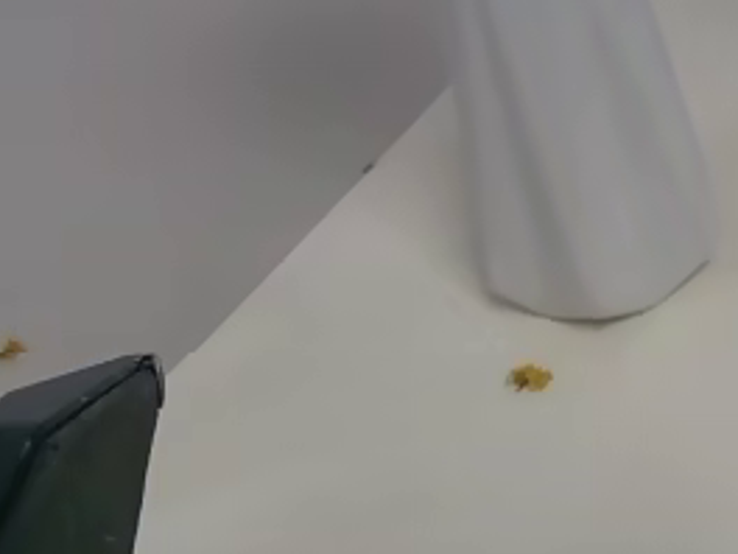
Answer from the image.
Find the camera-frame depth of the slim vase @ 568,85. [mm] Looks like 294 mm.
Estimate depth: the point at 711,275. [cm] That's 34.7 cm.
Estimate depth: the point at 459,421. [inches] Somewhere near 13.4 in.
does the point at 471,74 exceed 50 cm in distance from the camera no
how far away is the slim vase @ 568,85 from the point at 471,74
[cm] The distance is about 2.7 cm.
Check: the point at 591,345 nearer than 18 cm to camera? no
